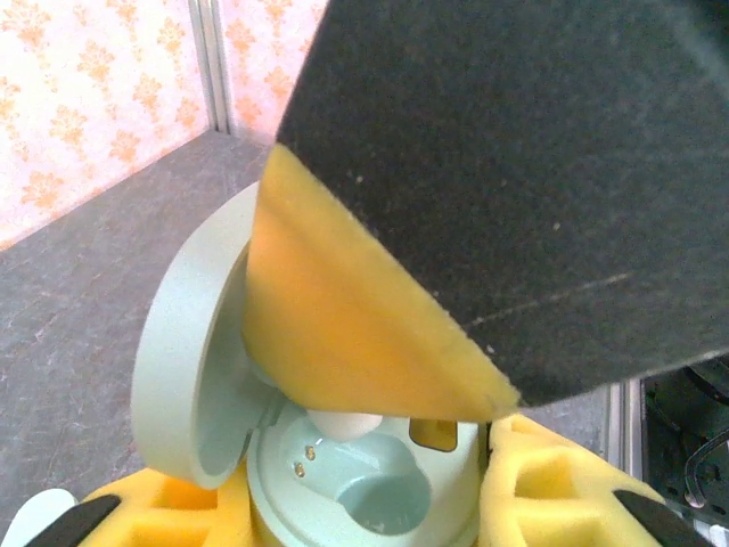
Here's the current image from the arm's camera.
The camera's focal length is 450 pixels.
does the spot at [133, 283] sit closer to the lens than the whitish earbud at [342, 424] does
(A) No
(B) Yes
A

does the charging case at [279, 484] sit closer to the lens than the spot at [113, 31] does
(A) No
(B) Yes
B

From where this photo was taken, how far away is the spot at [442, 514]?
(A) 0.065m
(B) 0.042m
A

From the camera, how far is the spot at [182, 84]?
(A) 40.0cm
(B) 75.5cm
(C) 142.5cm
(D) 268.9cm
B

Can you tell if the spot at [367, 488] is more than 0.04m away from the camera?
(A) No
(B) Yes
B

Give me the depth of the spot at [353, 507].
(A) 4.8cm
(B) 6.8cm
B

